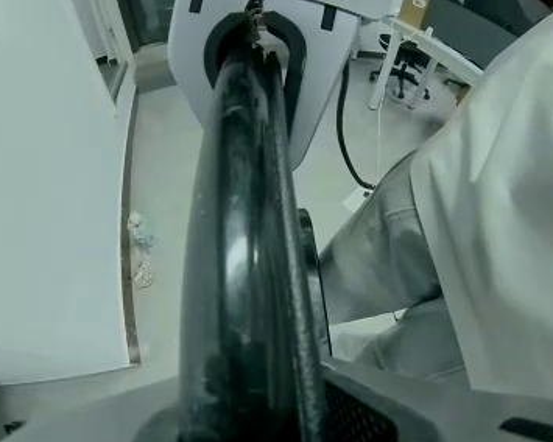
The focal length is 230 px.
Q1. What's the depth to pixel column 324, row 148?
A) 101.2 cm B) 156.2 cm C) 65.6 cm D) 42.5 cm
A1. B)

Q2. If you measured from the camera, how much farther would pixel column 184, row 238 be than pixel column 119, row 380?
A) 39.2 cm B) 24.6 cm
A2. A)

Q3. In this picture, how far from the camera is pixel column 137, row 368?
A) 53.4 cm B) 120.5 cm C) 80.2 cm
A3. C)

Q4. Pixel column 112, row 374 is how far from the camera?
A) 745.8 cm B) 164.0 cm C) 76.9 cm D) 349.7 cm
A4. C)

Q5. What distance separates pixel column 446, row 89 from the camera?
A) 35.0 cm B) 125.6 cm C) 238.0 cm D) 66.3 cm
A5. C)

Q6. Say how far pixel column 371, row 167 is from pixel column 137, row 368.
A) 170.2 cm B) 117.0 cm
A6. A)

